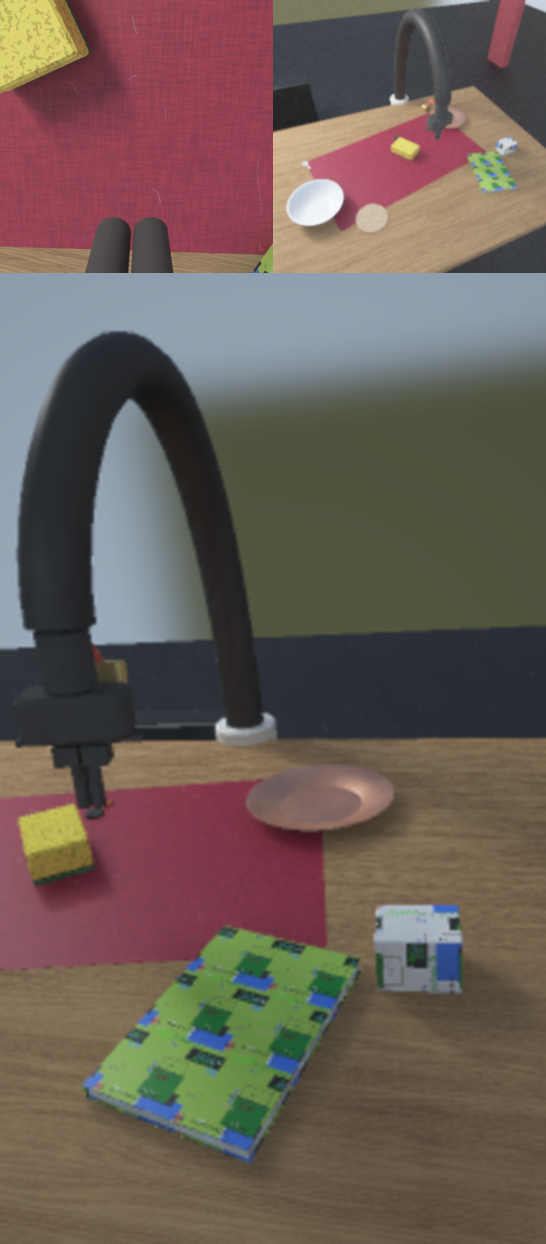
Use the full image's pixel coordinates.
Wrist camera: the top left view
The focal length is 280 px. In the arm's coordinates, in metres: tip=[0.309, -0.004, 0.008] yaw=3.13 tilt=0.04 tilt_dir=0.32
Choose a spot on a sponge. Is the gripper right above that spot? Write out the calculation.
Sponge: at (15, 35)
Going straight down, the gripper lands at: (142, 142)
Error right in the picture ≈ -0.067 m
Error up in the picture ≈ 0.073 m
Picture right, in the arm's axes = (cos(yaw), sin(yaw)) = (cos(3.13), sin(3.13)) = (-1.000, 0.012)
Picture up, in the arm's axes = (-sin(yaw), cos(yaw)) = (-0.012, -1.000)
Move = error right × picture right + error up × picture up = -0.067 × (-1.000, 0.012) + 0.073 × (-0.012, -1.000) = (0.066, -0.074) m
New position = tip + move = (0.309, -0.004) + (0.066, -0.074) = (0.375, -0.078) m
Distance to move = √(0.066² + (-0.074)²) = 0.099 m
Lined up (within 0.02 m)? 0.099 ≥ 0.02, so no
